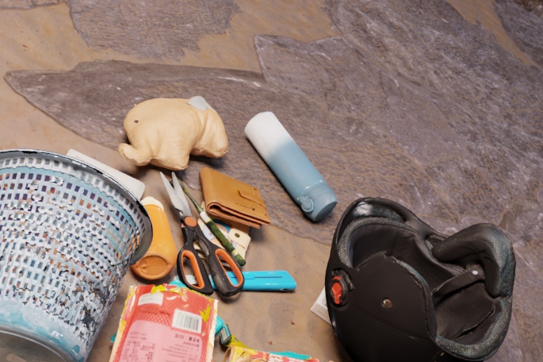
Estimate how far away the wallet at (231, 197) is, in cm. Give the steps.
Edge pixels: (201, 190), (270, 220)
Real size parallel to the image plane ≈ 11.8 cm
Apparent size = √((270 − 201)² + (220 − 190)²) = 75 px
Focal length ≈ 730 px
Distance = focal length × real size ÷ apparent size = 730 × 11.8 ÷ 75 = 114.9 cm
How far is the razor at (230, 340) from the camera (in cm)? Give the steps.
Edge pixels: (216, 323), (308, 359)
Real size parallel to the image plane ≈ 13.5 cm
Apparent size = √((308 − 216)² + (359 − 323)²) = 99 px
Distance = focal length × real size ÷ apparent size = 730 × 13.5 ÷ 99 = 99.5 cm
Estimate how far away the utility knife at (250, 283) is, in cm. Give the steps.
Edge pixels: (171, 281), (295, 281)
Real size parallel to the image plane ≈ 18.2 cm
Apparent size = 295 − 171 = 124 px
Distance = focal length × real size ÷ apparent size = 730 × 18.2 ÷ 124 = 107.1 cm
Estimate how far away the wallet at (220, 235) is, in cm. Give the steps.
Edge pixels: (195, 205), (245, 259)
Real size parallel to the image plane ≈ 11.2 cm
Apparent size = √((245 − 195)² + (259 − 205)²) = 74 px
Distance = focal length × real size ÷ apparent size = 730 × 11.2 ÷ 74 = 110.5 cm
